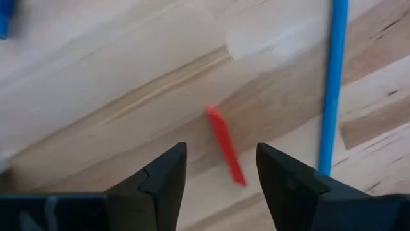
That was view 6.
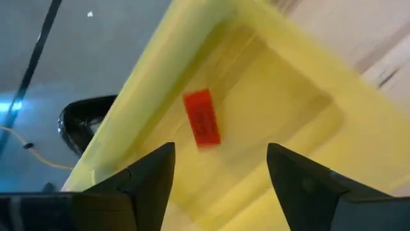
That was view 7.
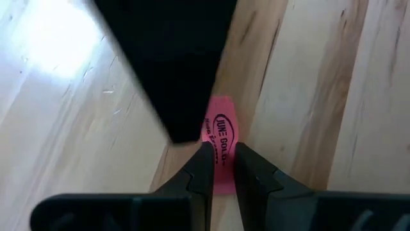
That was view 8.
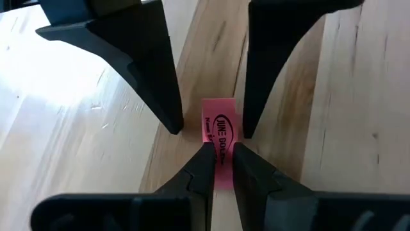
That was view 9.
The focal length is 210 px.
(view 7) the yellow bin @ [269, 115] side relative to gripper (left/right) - right
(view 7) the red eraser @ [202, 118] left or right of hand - left
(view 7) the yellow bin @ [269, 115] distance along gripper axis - 5 centimetres
